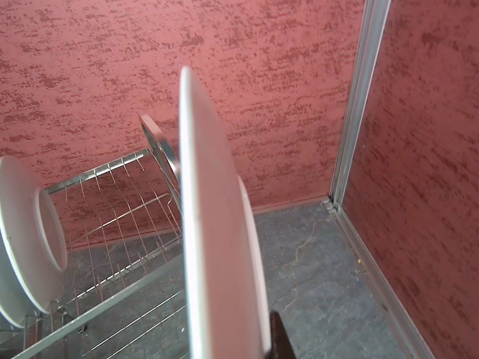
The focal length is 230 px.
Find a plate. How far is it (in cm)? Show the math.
Pixel: (28, 217)
Edges: (9, 155), (52, 300)
Span in the image = sqrt((52 - 9)^2 + (300 - 155)^2) = 151 px
Actual span ≈ 15.5 cm
Depth = focal length * actual span / span in the image = 230 * 15.5 / 151 = 23.6 cm
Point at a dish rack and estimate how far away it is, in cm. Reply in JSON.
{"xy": [95, 353], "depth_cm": 50.5}
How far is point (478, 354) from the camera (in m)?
0.384
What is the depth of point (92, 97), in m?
0.461
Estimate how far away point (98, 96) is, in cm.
46.1
